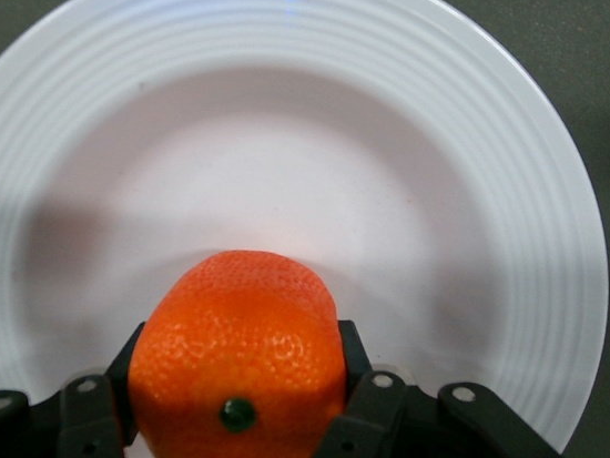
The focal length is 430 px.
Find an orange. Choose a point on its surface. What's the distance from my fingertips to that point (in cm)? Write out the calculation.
Where the fingertips would meet: pixel (248, 358), depth ≈ 16.4 cm
Orange: pixel (239, 368), depth ≈ 10.9 cm
Ahead = object depth - fingertip depth = 10.9 - 16.4 = -5.5 cm
Right of the fingertips ≈ 0.1 cm
Down from the fingertips ≈ -1.8 cm
Straight-line distance = √(ahead² + right² + down²) = √((-5.5)² + 0.1² + (-1.8)²) = 5.8 cm
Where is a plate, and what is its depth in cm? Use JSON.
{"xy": [292, 103], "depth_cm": 14.7}
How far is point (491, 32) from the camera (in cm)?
15.6
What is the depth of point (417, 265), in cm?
15.6
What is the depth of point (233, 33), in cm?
13.1
